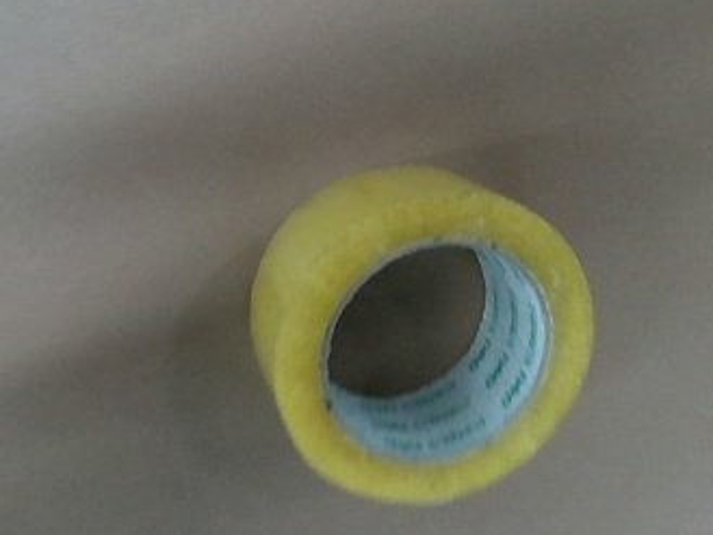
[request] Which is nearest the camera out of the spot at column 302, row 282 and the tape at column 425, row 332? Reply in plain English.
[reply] That would be the spot at column 302, row 282.
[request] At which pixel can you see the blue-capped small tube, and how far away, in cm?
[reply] I don't see any blue-capped small tube in this image.
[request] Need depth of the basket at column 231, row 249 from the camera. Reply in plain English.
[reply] I can't find the basket in this picture.
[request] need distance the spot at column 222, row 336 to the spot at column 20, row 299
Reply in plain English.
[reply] My estimate is 7.3 centimetres.
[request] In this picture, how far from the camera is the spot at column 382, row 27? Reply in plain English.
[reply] Roughly 29.1 centimetres.
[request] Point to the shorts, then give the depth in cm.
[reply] This photo doesn't show any shorts.
